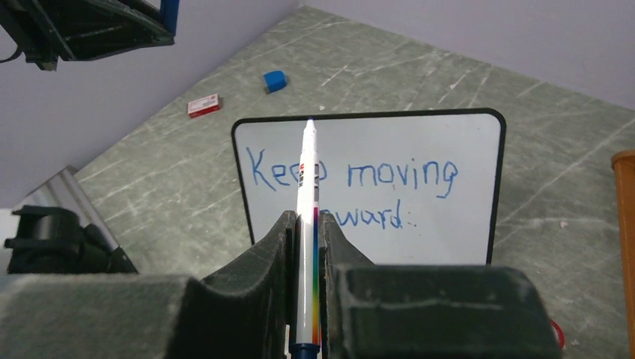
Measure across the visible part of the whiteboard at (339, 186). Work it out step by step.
Real span ≈ 29.7 cm
Edges: (241, 186), (499, 186)
Span in pixels = 499 − 241 = 258 px
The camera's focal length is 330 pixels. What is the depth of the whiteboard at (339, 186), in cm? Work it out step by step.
Distance from the camera = focal length × real span ÷ span in pixels = 330 × 29.7 ÷ 258 = 38.0 cm
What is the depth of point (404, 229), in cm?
38.1
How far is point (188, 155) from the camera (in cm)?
64.1
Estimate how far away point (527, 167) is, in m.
0.490
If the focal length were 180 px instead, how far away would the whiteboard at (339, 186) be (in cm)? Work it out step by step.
Distance from the camera = focal length × real span ÷ span in pixels = 180 × 29.7 ÷ 258 = 20.7 cm
